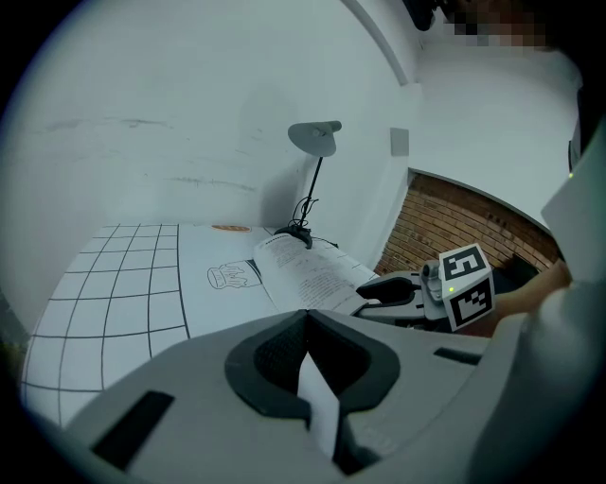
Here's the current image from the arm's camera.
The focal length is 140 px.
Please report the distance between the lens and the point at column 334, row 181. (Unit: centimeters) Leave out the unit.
73
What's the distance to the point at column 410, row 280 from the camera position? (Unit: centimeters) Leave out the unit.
20
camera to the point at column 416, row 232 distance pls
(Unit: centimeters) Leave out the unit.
105
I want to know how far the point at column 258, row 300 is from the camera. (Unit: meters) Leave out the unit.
0.23
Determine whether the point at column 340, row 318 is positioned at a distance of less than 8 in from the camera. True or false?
True
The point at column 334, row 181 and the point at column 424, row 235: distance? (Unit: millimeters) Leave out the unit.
940
